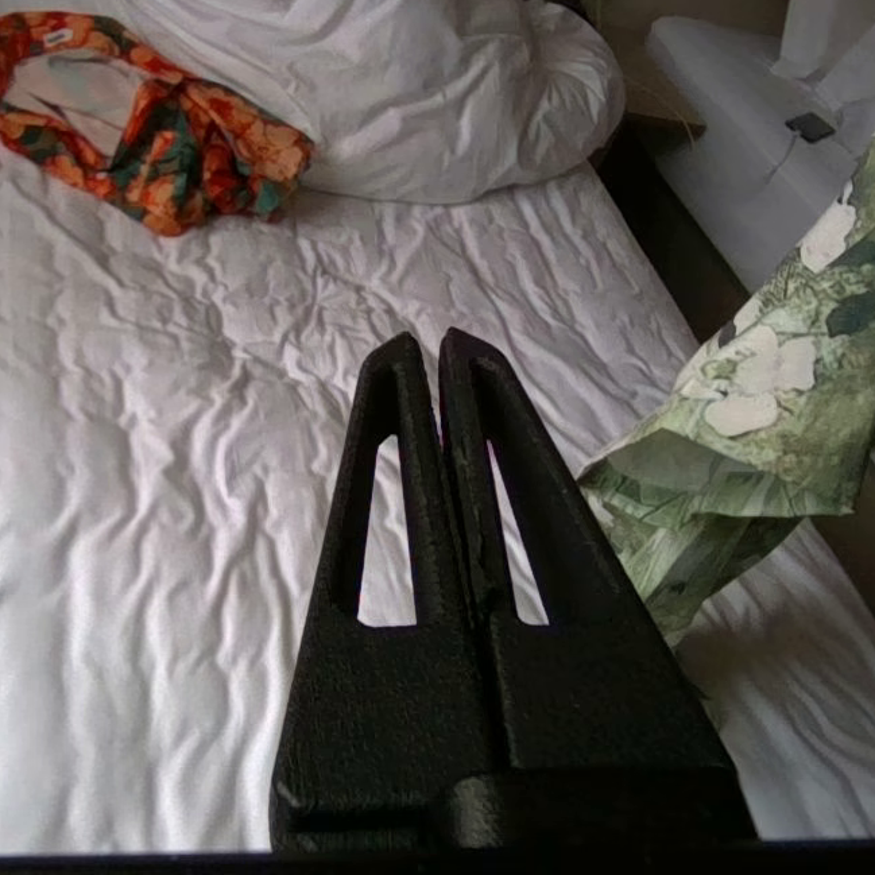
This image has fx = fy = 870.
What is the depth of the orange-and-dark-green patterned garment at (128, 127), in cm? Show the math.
Actual size ≈ 19.7 cm
Endpoints: (90, 192), (168, 61)
Size in pixels = √((168 - 90)² + (192 - 61)²) = 152 px
Distance = focal length · actual size / size in pixels = 870 · 19.7 / 152 = 112.8 cm
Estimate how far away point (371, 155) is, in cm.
118.9
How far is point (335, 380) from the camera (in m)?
0.986
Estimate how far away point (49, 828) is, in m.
0.595
